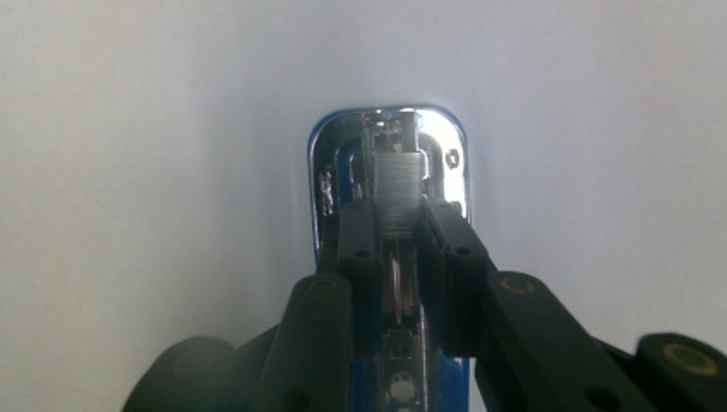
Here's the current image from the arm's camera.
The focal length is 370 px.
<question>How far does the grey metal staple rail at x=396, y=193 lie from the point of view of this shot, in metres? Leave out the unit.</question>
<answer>0.096</answer>
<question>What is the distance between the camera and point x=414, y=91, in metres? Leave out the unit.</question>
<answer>0.139</answer>
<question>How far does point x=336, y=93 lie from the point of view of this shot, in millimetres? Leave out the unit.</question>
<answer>141</answer>
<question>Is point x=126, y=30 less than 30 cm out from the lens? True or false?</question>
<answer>true</answer>
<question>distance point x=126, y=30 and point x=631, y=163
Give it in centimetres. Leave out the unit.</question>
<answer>19.8</answer>
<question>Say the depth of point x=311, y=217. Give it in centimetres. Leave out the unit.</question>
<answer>14.2</answer>
